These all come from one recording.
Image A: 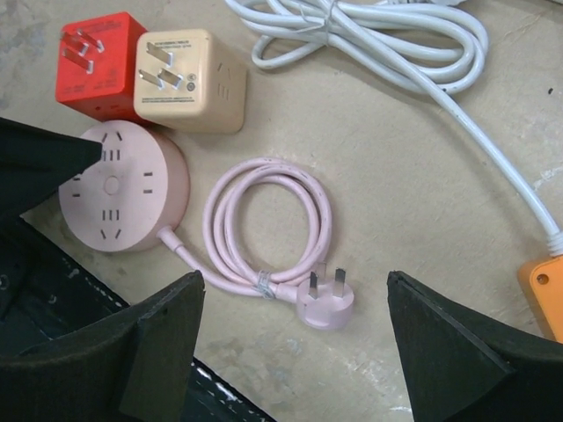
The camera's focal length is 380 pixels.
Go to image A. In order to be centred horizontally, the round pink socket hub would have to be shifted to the right.
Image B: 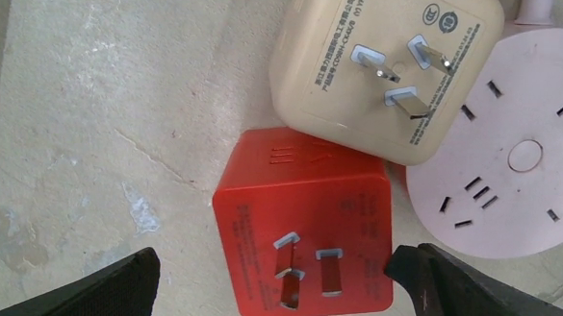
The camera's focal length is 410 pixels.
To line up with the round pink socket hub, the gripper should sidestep right.
